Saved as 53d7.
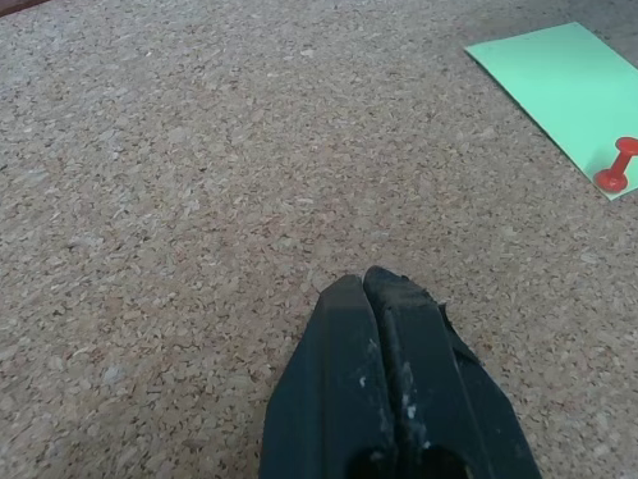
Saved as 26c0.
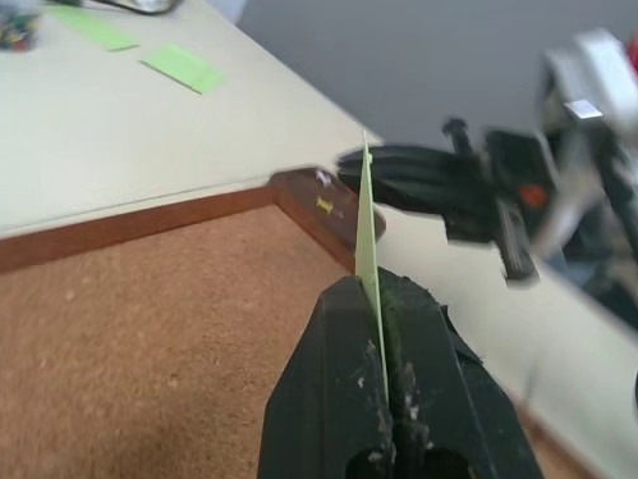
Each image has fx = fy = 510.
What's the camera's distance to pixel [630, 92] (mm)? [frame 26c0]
About 219 millimetres.
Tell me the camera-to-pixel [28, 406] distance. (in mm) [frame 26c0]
About 170 millimetres.
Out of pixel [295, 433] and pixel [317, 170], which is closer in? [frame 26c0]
Pixel [295, 433].
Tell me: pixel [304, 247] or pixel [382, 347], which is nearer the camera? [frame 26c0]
Pixel [382, 347].
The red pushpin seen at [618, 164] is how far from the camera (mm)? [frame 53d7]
About 128 millimetres.
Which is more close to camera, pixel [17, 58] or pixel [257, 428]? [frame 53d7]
Pixel [257, 428].
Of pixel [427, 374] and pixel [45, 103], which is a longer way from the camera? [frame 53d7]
Pixel [45, 103].
